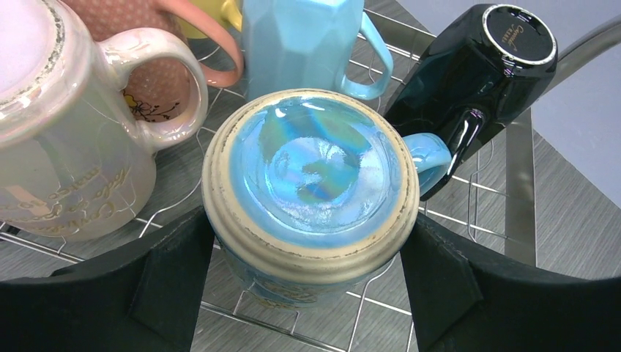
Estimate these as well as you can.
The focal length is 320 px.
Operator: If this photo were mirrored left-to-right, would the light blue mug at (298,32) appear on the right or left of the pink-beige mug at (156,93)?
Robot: left
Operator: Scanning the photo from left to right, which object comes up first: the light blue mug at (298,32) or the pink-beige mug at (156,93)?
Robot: the pink-beige mug
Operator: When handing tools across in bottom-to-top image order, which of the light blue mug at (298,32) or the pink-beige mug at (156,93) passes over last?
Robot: the light blue mug
